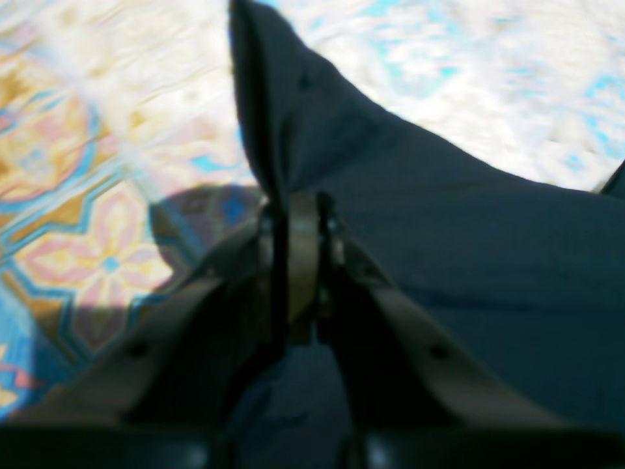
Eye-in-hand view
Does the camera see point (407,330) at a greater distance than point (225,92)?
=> No.
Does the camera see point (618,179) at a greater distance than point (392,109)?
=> Yes.
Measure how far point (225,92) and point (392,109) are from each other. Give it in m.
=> Approximately 0.119 metres.
